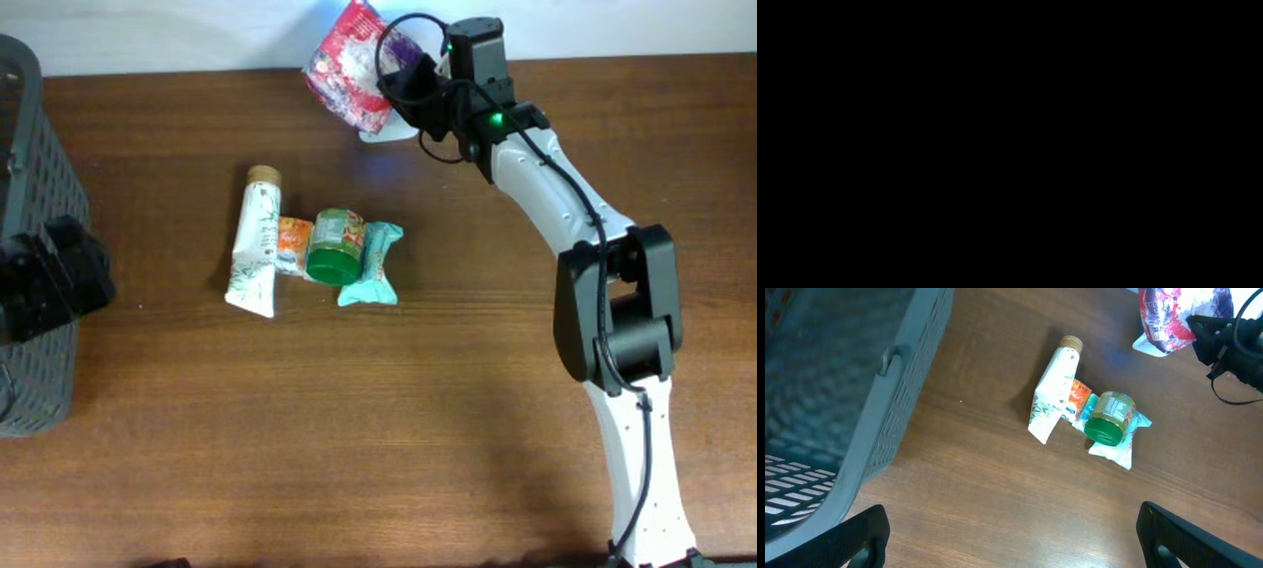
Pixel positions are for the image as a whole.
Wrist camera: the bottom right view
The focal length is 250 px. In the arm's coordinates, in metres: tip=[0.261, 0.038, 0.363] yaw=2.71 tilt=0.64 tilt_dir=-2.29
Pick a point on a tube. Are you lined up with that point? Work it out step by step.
Tube: pixel (1054, 390)
Where the gripper would land if it went straight down: (971, 478)
Gap right in the image ≈ 0.147 m
Gap up in the image ≈ 0.164 m
Image right, in the arm's axes = (cos(yaw), sin(yaw)) = (cos(2.71), sin(2.71)) = (-0.908, 0.418)
Image up, in the arm's axes = (-sin(yaw), cos(yaw)) = (-0.418, -0.908)
Move = gap right * image right + gap up * image up = 0.147 * (-0.908, 0.418) + 0.164 * (-0.418, -0.908) = (-0.202, -0.087) m
New position = tip + move = (0.261, 0.038) + (-0.202, -0.087) = (0.059, -0.049) m
Length of the move = sqrt((-0.202)^2 + (-0.087)^2) = 0.220 m
Lined up (within 0.02 m)? 0.220 >= 0.02, so no
